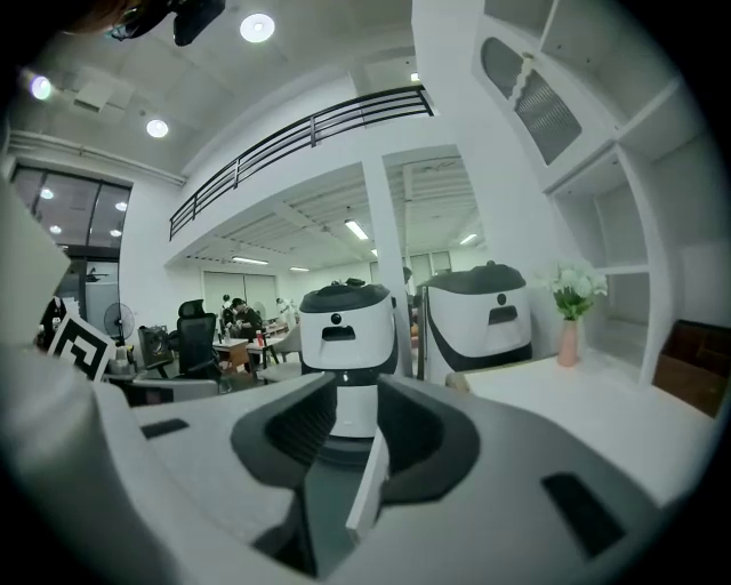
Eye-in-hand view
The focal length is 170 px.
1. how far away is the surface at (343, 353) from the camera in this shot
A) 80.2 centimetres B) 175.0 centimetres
A) 80.2 centimetres
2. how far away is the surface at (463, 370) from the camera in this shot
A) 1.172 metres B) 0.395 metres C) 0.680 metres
C) 0.680 metres
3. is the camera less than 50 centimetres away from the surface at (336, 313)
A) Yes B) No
B) No
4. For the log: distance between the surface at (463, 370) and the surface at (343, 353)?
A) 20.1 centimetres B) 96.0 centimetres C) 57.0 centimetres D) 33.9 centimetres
C) 57.0 centimetres
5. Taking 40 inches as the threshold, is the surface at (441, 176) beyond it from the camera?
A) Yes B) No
A) Yes
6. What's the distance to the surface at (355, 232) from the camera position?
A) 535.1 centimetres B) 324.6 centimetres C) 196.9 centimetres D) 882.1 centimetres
B) 324.6 centimetres
